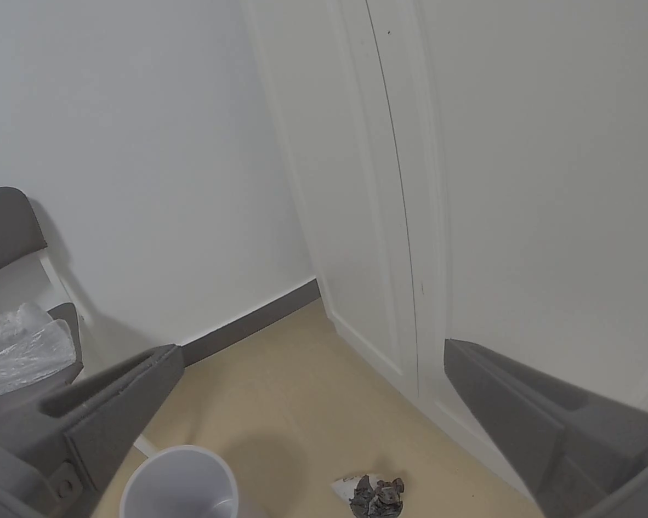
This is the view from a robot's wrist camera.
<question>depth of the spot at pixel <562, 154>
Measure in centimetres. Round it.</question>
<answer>It's roughly 18 cm from the lens.</answer>
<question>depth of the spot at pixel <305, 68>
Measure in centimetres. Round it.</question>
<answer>It's roughly 40 cm from the lens.</answer>
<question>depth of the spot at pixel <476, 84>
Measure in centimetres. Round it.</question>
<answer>It's roughly 20 cm from the lens.</answer>
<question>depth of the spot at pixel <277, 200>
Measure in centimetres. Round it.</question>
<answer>It's roughly 92 cm from the lens.</answer>
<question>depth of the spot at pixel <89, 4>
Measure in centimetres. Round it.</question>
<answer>It's roughly 40 cm from the lens.</answer>
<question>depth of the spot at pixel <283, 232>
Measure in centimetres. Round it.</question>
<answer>It's roughly 98 cm from the lens.</answer>
